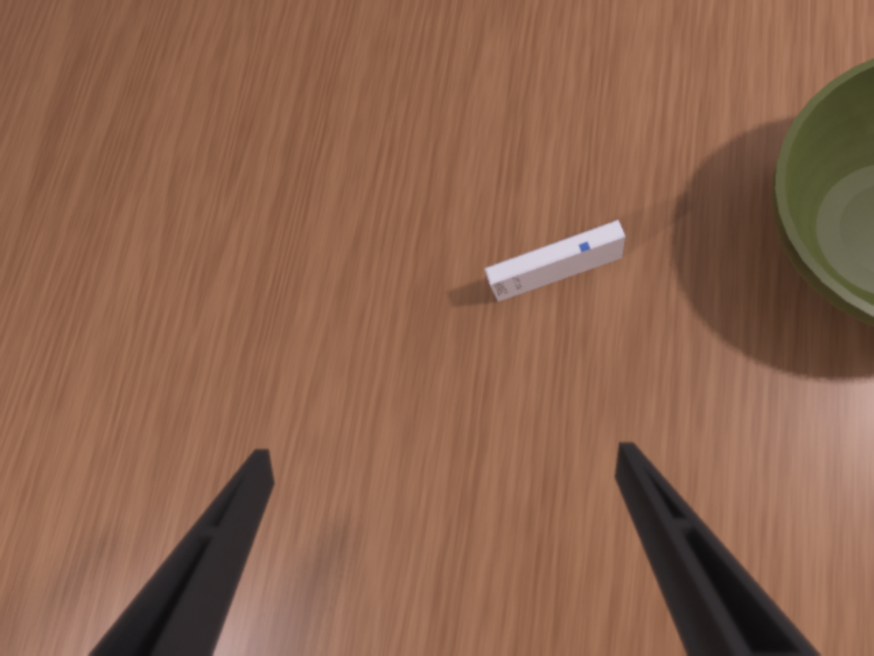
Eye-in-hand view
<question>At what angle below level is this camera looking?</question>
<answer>70°</answer>
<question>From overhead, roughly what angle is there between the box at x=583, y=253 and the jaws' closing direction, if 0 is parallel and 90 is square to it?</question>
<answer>15°</answer>
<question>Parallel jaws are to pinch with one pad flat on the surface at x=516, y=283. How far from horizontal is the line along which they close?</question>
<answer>0°</answer>
